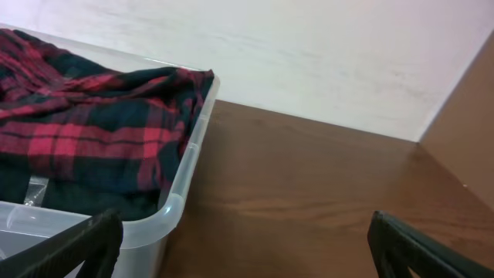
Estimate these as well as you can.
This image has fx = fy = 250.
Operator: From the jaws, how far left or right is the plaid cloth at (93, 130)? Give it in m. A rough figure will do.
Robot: 0.12 m left
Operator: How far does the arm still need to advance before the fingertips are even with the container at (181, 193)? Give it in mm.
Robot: 53 mm
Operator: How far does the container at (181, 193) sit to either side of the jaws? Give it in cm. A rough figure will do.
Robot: 4 cm left
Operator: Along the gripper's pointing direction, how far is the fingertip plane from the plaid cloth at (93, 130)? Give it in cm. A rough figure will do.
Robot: 11 cm
